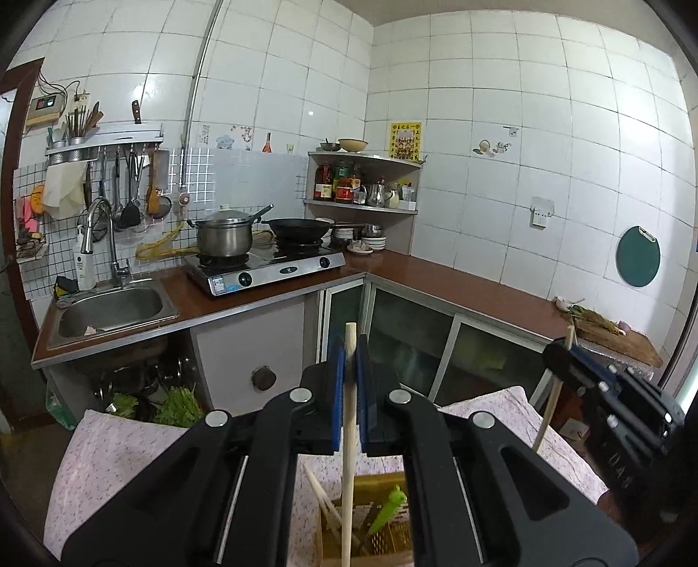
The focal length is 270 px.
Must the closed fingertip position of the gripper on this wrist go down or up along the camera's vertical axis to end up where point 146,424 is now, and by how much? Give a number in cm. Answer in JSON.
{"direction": "down", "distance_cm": 25.1}

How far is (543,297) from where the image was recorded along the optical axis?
1297 millimetres

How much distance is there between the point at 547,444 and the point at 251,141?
5.716ft

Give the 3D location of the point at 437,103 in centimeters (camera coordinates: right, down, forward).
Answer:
(60.2, -118.9, 148.0)

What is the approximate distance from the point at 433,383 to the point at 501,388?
0.351 metres

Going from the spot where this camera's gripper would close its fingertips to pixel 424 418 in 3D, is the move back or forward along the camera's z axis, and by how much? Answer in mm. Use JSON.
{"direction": "back", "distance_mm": 67}

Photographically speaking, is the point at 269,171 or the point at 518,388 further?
the point at 269,171

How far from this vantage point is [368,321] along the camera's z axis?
4.875 feet

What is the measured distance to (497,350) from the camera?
1039 mm

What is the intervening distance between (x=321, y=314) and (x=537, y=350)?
980 mm

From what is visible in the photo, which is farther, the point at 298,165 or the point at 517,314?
the point at 298,165

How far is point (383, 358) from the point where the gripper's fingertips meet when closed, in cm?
145.7

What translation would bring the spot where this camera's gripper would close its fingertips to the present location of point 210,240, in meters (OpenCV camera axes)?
(-0.541, -0.185, 0.818)

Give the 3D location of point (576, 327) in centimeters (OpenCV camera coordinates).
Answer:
(107.9, 23.4, 91.9)

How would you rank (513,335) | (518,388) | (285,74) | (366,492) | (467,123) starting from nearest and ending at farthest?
(366,492)
(518,388)
(513,335)
(285,74)
(467,123)

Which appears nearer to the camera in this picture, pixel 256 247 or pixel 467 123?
pixel 256 247

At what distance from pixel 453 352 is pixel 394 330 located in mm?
365

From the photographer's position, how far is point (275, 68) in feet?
3.902

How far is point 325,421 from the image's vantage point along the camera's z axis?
0.222 feet

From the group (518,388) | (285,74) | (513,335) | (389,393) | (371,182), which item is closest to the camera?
(389,393)

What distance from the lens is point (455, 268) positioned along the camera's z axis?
1.661m

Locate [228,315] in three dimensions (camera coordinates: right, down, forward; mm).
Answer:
(-445, 138, 919)

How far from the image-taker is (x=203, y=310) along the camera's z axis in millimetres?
811

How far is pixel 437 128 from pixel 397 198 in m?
0.571

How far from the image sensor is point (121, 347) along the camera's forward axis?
62.6 cm

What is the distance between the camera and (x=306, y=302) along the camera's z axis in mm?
1244

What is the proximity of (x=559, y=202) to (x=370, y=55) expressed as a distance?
1838 mm
